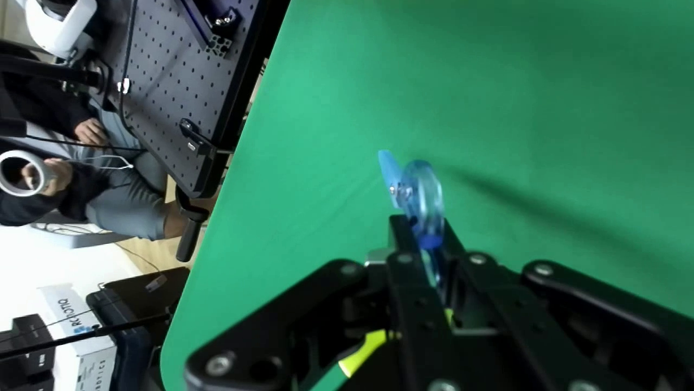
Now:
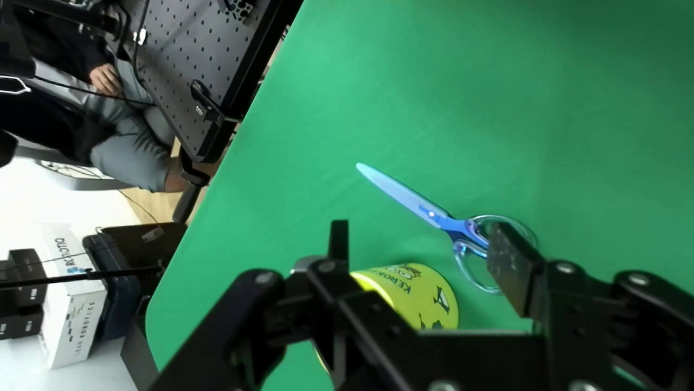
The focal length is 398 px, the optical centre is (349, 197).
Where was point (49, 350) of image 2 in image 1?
out of view
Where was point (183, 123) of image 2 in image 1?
[176, 162]
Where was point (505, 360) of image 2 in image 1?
on the gripper
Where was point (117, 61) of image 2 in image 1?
[102, 113]
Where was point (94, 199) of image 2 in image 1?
[92, 254]
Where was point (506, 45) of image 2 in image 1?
[479, 39]
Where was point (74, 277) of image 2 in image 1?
[81, 335]
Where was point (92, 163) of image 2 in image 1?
[88, 218]
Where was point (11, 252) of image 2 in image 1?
[14, 320]
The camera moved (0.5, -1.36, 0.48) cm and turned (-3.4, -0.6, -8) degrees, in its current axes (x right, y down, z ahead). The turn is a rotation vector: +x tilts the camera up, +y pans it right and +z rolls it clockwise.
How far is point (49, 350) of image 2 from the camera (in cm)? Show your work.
In image 1: out of view, so can't triangulate
Estimated depth ≈ 129.2 cm
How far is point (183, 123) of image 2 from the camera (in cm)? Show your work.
In image 1: (176, 162)
Lens distortion: small
Without the rotation = (176, 162) rotated by (3.4, 0.6, 8) degrees = (188, 115)
Parallax in y = 115 - 123 = -8 px, too small to triangulate
Estimated depth ≈ 62.7 cm
